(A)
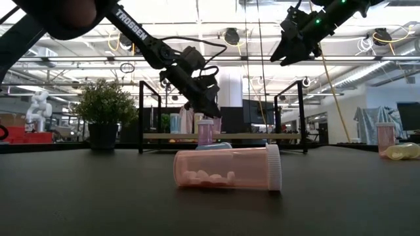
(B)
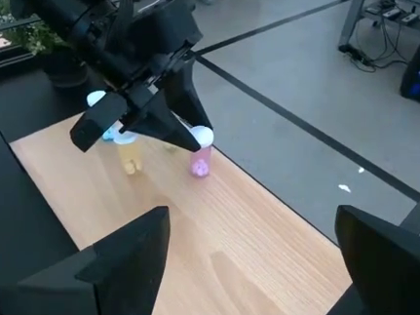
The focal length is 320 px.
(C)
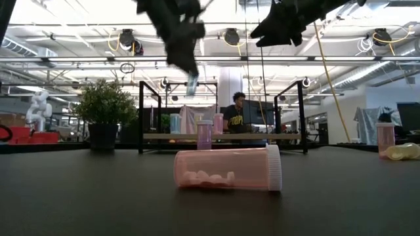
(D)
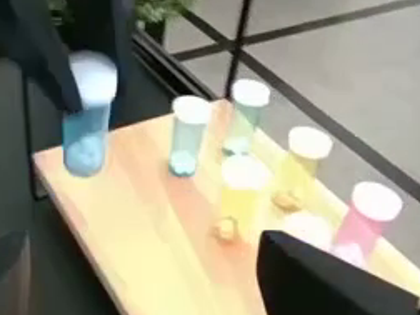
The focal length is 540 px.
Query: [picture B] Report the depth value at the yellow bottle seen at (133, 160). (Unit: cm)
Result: I'd estimate 36.9cm.
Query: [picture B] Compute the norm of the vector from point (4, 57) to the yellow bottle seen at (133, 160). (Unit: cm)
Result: Looks like 42.2cm.
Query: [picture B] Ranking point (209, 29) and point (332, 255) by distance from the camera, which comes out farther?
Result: That would be point (209, 29).
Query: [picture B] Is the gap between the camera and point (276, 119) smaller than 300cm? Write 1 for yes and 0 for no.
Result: 1
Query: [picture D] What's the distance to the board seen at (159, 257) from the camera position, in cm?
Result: 36.7cm from the camera.
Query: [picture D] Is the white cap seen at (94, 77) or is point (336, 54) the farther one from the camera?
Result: Point (336, 54) is the more distant one.
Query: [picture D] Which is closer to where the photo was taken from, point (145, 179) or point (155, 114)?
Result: I'd say point (145, 179).
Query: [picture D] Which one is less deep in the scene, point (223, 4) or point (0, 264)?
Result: I'd say point (0, 264).
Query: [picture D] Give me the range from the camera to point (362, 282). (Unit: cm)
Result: The depth is 8.6cm.
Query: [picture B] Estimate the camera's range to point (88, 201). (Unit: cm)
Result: 34.7cm.
